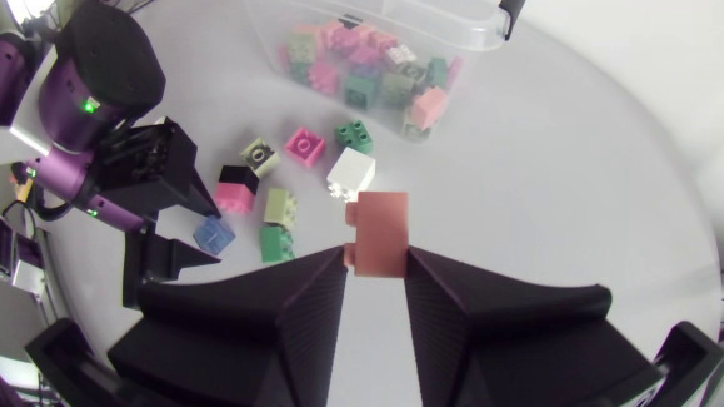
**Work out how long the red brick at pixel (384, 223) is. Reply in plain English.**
In the real world, the longest dimension of the red brick at pixel (384, 223) is about 3.1 centimeters.

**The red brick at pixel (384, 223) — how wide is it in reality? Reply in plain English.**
The red brick at pixel (384, 223) has a width of 1.9 centimeters.

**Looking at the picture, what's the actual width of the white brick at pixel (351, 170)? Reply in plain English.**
The white brick at pixel (351, 170) is roughly 3.7 centimeters across.

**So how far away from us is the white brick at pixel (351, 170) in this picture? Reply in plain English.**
Seen from the camera, the white brick at pixel (351, 170) lies at a depth of 26.3 centimeters.

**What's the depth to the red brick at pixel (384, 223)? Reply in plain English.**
The estimated depth of the red brick at pixel (384, 223) from the camera is 10.3 centimeters.

